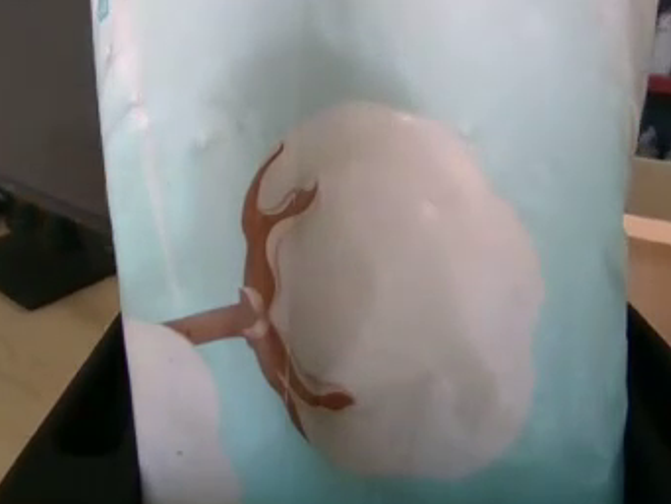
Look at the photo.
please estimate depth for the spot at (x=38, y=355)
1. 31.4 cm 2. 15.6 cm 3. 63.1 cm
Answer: 3.
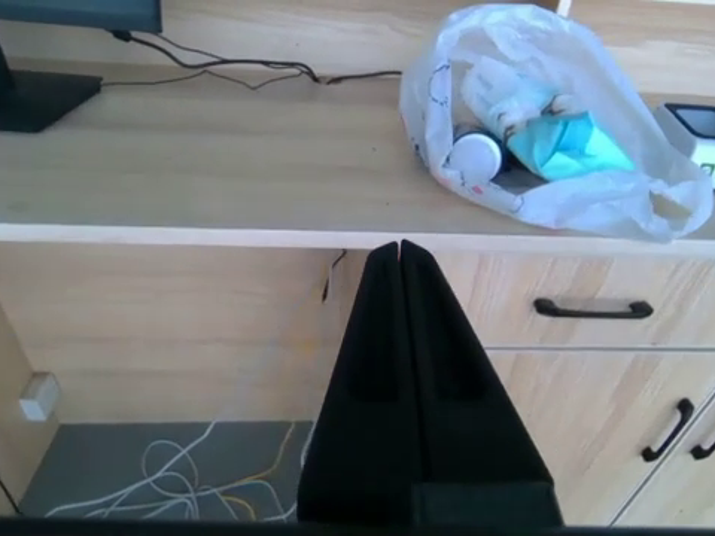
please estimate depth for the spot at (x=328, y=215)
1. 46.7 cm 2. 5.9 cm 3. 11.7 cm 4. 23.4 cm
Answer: 1.
